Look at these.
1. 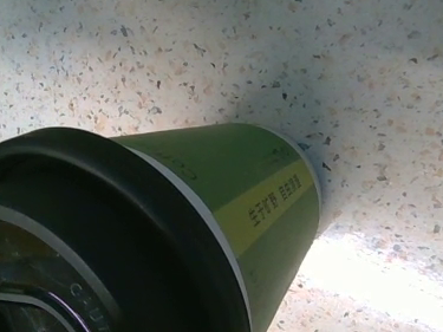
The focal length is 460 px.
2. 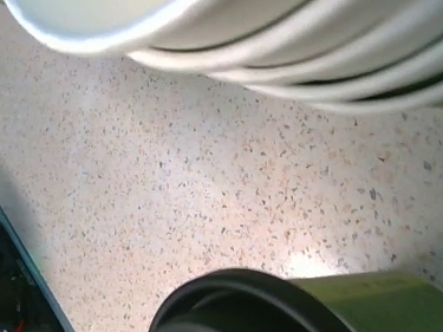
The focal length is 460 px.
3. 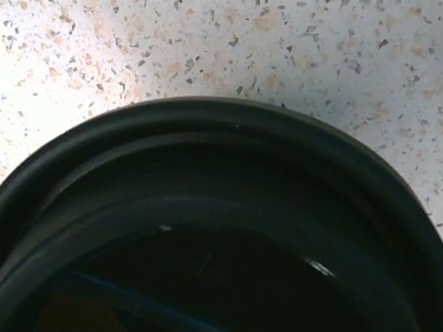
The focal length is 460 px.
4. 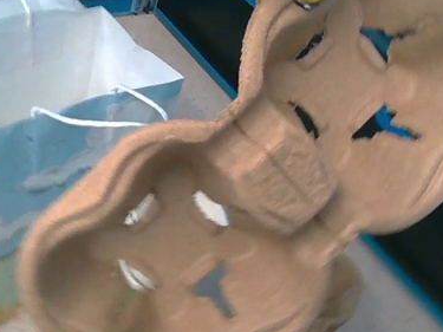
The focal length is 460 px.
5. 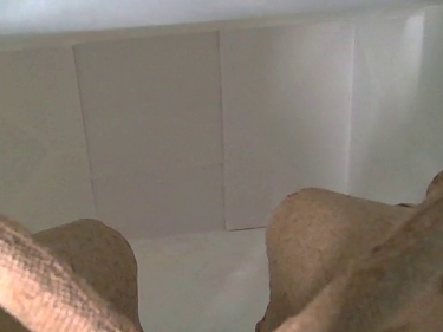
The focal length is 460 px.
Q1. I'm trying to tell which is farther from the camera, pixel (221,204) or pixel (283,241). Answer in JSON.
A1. {"answer": "pixel (221,204)"}

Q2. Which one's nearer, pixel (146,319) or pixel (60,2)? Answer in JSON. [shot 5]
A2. {"answer": "pixel (60,2)"}

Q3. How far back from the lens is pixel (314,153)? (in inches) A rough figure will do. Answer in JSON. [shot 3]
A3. {"answer_in": 3}

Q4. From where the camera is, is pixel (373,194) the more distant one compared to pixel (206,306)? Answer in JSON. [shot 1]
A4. {"answer": true}

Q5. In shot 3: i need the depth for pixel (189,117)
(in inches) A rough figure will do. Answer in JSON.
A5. {"answer_in": 3}

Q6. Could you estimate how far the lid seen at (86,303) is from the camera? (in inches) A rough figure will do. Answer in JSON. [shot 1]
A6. {"answer_in": 3}

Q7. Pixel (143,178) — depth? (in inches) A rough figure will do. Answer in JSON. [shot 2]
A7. {"answer_in": 13}

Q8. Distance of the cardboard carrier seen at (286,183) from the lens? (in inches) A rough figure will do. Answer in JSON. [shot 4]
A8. {"answer_in": 7}

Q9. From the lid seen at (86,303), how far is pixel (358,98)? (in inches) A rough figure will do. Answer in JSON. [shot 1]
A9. {"answer_in": 5}

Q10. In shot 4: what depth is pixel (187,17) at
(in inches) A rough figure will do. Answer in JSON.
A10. {"answer_in": 38}

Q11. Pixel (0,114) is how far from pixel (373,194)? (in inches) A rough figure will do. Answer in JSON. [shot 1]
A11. {"answer_in": 8}

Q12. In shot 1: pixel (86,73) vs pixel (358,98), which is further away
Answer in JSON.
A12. {"answer": "pixel (86,73)"}

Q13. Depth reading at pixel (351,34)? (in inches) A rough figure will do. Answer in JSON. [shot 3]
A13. {"answer_in": 7}

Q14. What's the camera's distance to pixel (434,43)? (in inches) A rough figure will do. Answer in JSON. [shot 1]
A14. {"answer_in": 6}

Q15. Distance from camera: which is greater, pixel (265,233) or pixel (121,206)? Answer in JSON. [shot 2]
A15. {"answer": "pixel (121,206)"}

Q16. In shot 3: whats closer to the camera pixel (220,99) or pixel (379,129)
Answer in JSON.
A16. {"answer": "pixel (220,99)"}

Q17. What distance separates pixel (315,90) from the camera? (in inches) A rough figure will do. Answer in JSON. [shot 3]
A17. {"answer_in": 7}

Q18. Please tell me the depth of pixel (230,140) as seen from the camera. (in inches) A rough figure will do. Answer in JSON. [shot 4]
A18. {"answer_in": 7}

